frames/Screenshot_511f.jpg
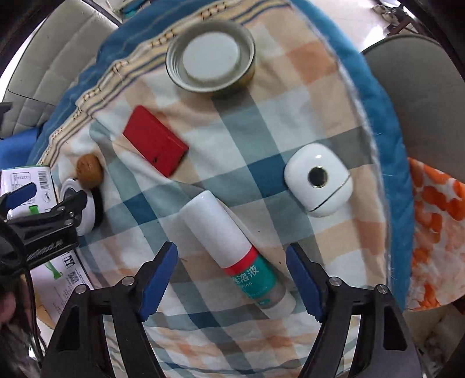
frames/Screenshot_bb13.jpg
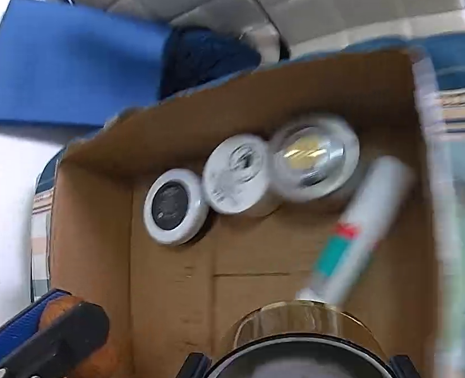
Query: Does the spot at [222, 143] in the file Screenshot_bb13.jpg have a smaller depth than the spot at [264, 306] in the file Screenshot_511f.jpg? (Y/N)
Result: N
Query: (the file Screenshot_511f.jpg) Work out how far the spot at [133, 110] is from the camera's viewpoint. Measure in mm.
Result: 134 millimetres
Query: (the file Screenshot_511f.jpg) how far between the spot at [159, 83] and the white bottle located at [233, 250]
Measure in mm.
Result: 151 millimetres
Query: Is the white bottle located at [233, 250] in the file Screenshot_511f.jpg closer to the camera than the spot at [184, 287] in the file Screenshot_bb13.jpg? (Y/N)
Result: Y
